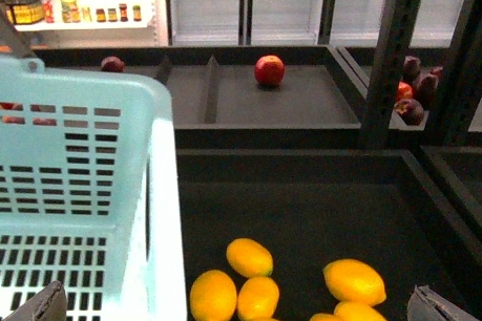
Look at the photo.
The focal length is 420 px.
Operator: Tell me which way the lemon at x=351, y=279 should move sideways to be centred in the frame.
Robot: left
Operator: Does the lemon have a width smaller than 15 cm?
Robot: Yes.
